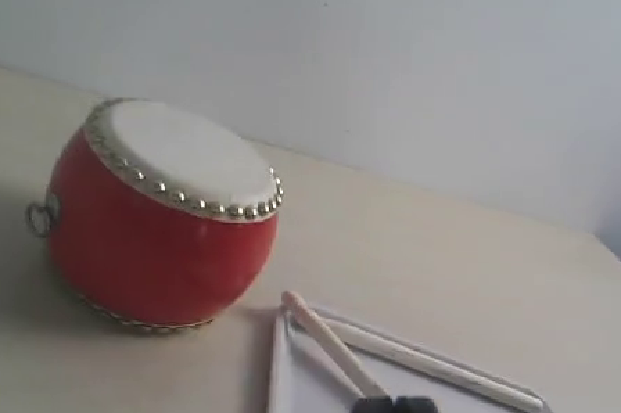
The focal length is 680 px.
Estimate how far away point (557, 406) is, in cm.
61.3
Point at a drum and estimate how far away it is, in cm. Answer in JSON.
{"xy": [157, 214], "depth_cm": 37.8}
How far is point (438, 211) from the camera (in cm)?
86.5
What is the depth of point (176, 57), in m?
0.657
